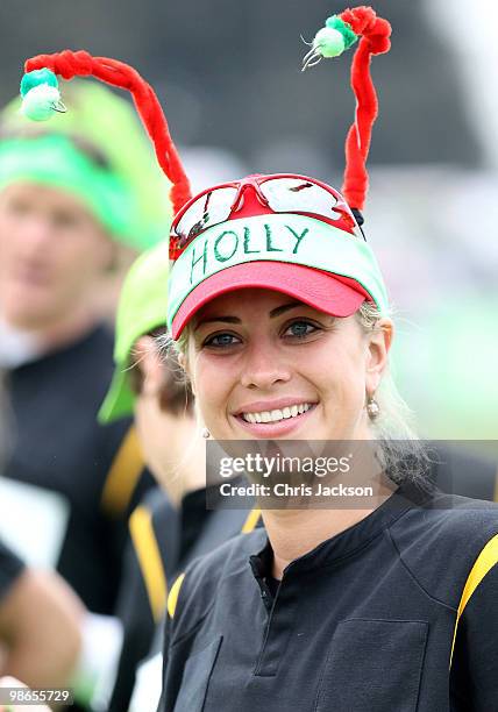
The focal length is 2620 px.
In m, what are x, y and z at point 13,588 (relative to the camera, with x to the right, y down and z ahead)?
(-0.61, 0.60, 6.75)

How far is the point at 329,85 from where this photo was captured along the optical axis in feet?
84.8

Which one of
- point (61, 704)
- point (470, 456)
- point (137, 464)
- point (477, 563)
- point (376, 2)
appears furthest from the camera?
point (376, 2)

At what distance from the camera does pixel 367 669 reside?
352cm

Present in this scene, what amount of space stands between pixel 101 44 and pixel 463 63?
373cm

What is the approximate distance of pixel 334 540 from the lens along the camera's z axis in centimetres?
385

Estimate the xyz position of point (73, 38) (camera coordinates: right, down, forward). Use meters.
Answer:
(-1.76, -3.19, 26.41)

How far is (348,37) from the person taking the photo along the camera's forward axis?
13.8 feet

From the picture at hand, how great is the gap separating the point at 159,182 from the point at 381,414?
5.26 m

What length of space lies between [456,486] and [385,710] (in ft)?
6.37

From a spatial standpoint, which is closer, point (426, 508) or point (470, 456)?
point (426, 508)

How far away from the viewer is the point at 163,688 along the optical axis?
4285 mm

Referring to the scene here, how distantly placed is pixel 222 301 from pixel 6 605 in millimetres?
2983

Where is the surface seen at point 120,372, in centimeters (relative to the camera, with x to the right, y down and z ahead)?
(-34, 4, 685)

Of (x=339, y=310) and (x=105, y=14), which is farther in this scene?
(x=105, y=14)

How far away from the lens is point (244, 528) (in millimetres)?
5207

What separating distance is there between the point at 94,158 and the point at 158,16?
60.4 feet

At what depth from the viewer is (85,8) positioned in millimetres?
27125

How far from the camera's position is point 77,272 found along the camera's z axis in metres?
9.26

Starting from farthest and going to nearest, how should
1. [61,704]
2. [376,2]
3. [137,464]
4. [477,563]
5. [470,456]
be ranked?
[376,2], [137,464], [61,704], [470,456], [477,563]

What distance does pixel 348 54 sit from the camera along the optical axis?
72.5ft

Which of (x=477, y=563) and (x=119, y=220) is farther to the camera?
(x=119, y=220)

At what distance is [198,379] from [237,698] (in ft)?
1.66
